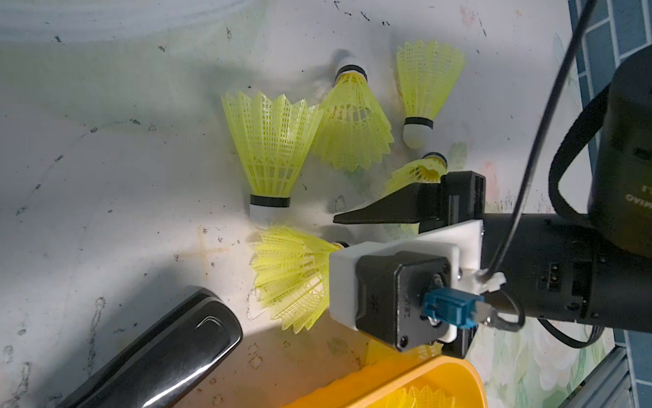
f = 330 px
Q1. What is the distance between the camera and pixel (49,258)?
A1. I'd estimate 17.6 cm.

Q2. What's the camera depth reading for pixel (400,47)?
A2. The camera is 31.2 cm from pixel (400,47).

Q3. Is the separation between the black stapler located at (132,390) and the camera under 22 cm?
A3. yep

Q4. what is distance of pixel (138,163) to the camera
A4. The camera is 20.4 cm from pixel (138,163).

